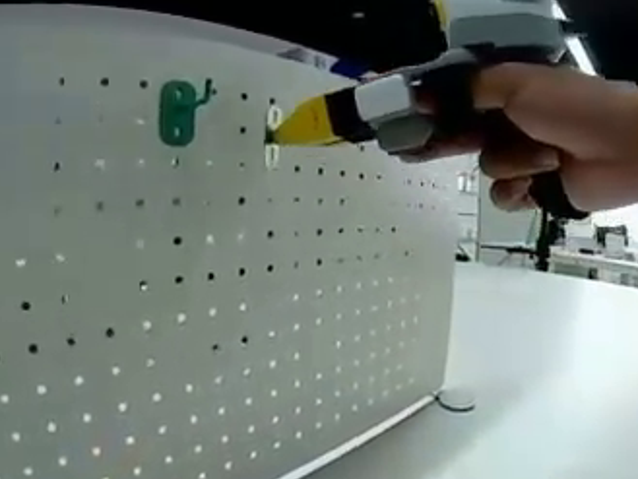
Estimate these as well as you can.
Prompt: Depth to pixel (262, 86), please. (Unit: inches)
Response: Roughly 11.7 in from the viewpoint.

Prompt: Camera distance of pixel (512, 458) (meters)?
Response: It's 0.358 m away.

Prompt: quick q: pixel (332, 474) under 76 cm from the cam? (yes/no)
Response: Yes.

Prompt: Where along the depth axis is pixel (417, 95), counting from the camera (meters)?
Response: Around 0.202 m.

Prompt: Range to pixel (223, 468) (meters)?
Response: That's 0.287 m.

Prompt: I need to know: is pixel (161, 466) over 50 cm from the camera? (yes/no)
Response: No.

